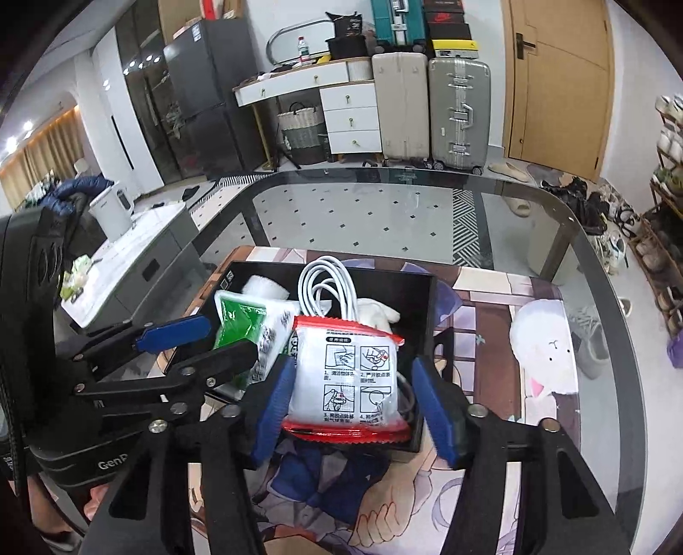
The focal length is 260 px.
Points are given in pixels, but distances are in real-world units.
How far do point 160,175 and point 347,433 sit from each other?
10.598ft

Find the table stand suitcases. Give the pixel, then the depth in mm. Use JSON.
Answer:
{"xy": [456, 111], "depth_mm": 1089}

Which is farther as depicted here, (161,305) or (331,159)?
(331,159)

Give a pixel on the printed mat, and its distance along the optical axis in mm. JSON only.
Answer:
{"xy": [489, 356], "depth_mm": 206}

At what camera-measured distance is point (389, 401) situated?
11.3 cm

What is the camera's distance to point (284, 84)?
1211 millimetres

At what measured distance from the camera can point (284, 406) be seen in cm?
9.5

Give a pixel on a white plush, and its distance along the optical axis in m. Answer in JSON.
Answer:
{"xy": [541, 346], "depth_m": 0.201}

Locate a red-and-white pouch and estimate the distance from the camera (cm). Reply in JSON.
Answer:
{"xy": [349, 380], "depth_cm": 11.8}

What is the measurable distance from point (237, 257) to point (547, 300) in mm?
400

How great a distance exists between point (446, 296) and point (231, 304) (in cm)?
19.9

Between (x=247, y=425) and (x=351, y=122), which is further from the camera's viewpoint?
(x=351, y=122)

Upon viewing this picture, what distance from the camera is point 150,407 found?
2.79 inches

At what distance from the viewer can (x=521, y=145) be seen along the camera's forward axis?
1.450 meters

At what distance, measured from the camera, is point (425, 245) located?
945 mm

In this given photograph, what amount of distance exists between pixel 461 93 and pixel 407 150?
1.699 ft

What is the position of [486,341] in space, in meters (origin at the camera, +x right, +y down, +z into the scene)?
(0.121, 0.042, 0.216)

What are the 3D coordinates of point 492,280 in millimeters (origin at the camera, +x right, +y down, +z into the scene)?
(154, -17, 262)

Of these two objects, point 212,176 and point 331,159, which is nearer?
point 331,159

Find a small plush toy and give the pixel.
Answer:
[375,310]

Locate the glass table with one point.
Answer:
(363, 213)

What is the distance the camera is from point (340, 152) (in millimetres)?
1559

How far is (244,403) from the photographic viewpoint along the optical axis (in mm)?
78
